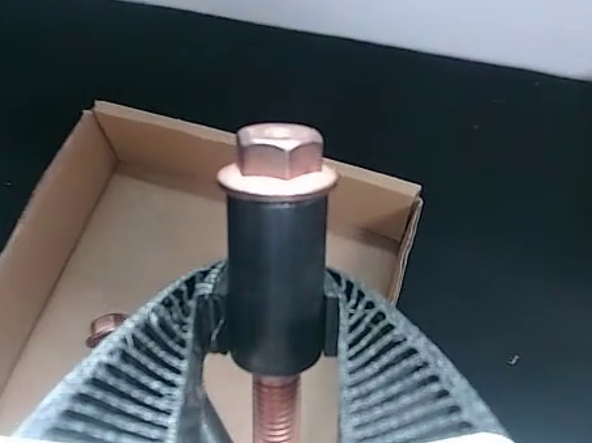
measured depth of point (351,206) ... 0.275 m
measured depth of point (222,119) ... 0.329 m
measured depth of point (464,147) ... 0.312 m
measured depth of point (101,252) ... 0.294 m
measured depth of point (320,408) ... 0.257 m
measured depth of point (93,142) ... 0.293 m
